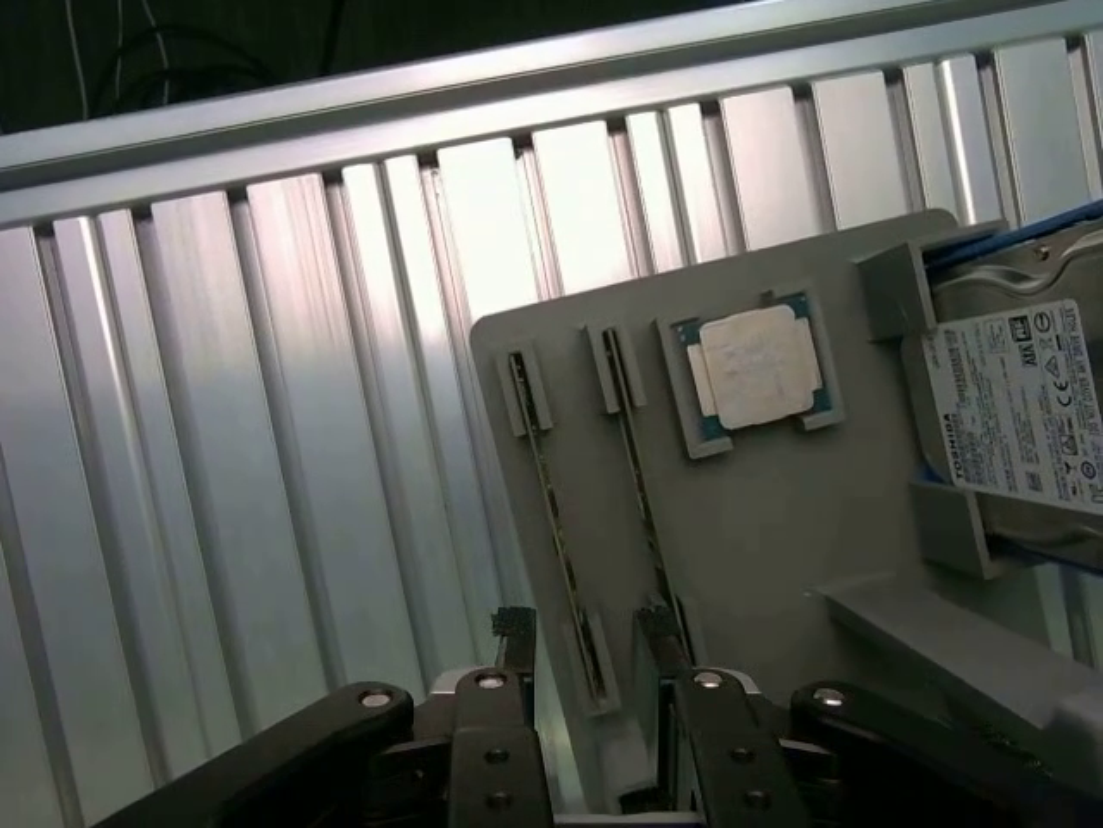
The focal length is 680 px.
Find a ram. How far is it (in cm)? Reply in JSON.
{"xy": [554, 518], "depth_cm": 27.1}
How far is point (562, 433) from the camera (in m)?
0.274
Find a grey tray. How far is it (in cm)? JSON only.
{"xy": [776, 552], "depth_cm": 27.7}
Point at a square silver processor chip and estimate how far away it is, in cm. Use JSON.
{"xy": [759, 368], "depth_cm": 26.3}
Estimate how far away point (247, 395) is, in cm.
28.0
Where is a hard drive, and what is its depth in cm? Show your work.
Pixel: (1019, 423)
Edges: (1002, 250), (1002, 535)
Span in the image = 535 - 250 = 285 px
Physical span ~ 9.8 cm
Distance from the camera = focal length * physical span / span in the image = 680 * 9.8 / 285 = 23.4 cm
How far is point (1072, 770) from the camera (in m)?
0.154
